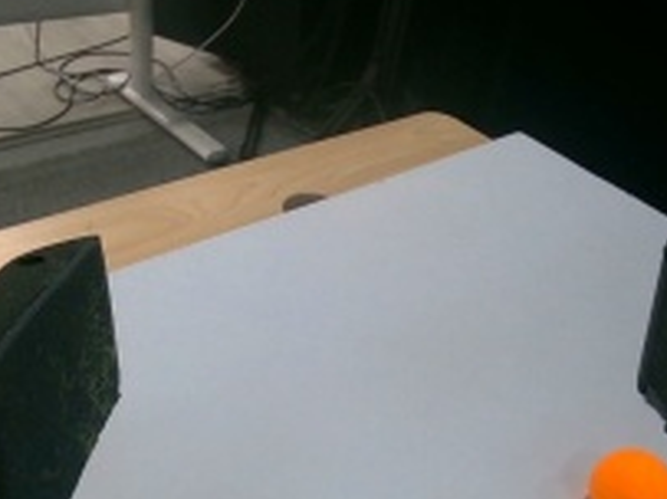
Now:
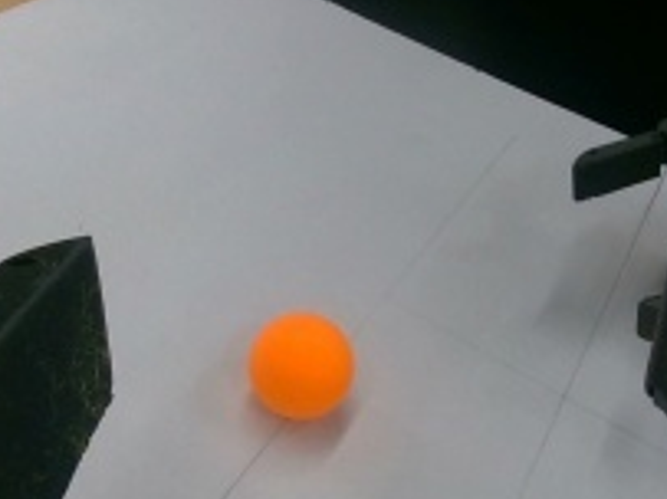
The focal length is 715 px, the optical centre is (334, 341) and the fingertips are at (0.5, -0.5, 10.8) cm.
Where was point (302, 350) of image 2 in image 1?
[636, 478]
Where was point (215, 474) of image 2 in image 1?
out of view
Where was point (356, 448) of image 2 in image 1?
out of view
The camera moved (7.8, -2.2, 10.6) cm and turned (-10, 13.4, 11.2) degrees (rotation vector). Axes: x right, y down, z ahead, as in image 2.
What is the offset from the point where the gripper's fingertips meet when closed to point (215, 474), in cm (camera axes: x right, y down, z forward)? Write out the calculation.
Match in image 1: out of view, so can't triangulate
Depth by eye ≈ 25.7 cm
Right of the camera = (x - centre x) × depth / focal length = (215 - 334) × 25.7 / 715 = -4.3 cm
Down from the camera = (y - centre y) × depth / focal length = (474 - 341) × 25.7 / 715 = 4.8 cm
From the fingertips = (right, down, depth) - fingertips = (-4.3, 4.8, 25.7) - (0.5, -0.5, 10.8) = (-4.8, 5.3, 14.9) cm
Between the fingers? no
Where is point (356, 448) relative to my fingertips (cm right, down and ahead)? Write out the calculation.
Match in image 1: out of view, so can't triangulate
Depth by eye ≈ 27.7 cm
Right of the camera = (x - centre x) × depth / focal length = (356 - 334) × 27.7 / 715 = 0.9 cm
Down from the camera = (y - centre y) × depth / focal length = (448 - 341) × 27.7 / 715 = 4.1 cm
From the fingertips = (right, down, depth) - fingertips = (0.9, 4.1, 27.7) - (0.5, -0.5, 10.8) = (0.4, 4.6, 16.9) cm
Between the fingers? no
